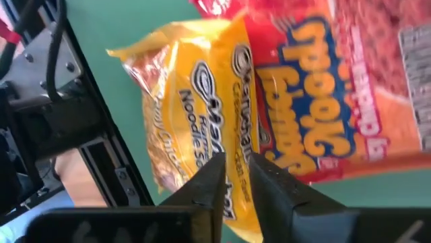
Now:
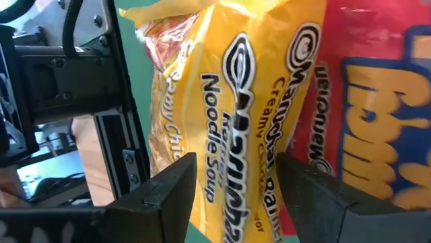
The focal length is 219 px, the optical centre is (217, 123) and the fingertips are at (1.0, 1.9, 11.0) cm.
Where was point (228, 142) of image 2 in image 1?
[208, 135]
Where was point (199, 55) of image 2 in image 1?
[173, 77]
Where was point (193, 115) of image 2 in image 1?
[178, 121]
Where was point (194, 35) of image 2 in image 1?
[167, 63]
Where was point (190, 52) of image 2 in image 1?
[167, 76]
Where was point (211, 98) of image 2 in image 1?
[189, 106]
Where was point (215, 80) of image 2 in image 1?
[188, 93]
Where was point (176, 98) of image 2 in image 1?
[163, 111]
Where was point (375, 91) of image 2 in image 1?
[274, 81]
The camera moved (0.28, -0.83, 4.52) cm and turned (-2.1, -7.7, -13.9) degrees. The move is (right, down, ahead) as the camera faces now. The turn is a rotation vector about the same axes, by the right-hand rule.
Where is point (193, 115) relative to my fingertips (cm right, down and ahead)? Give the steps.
Same point in image 1: (178, 121)
Lens distortion: small, but there's too little parallax to triangulate reliably
Estimated depth ≈ 10.8 cm
Right of the camera = (x - centre x) · depth / focal length = (193 - 217) · 10.8 / 219 = -1.2 cm
Down from the camera = (y - centre y) · depth / focal length = (115 - 123) · 10.8 / 219 = -0.4 cm
Offset = (right, down, depth) - fingertips = (-1.2, -0.4, 10.8) - (1.0, 1.9, 11.0) = (-2.2, -2.3, -0.2) cm
Is that point where the fingertips would close? no
